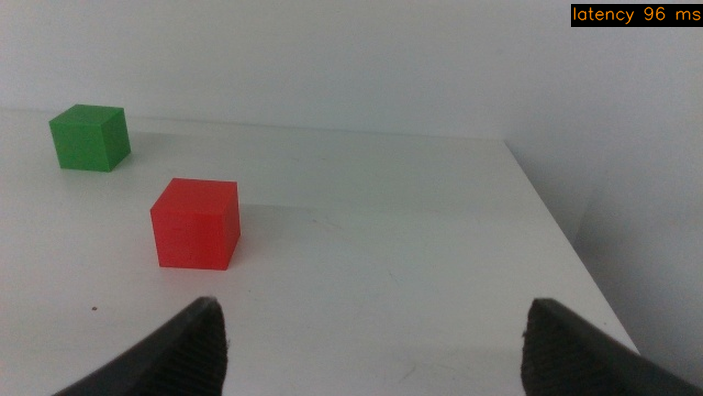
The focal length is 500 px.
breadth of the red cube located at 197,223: 7.0 cm.
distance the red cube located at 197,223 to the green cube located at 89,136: 21.0 cm.
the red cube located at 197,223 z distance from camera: 35.9 cm.
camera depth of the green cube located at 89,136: 48.9 cm.
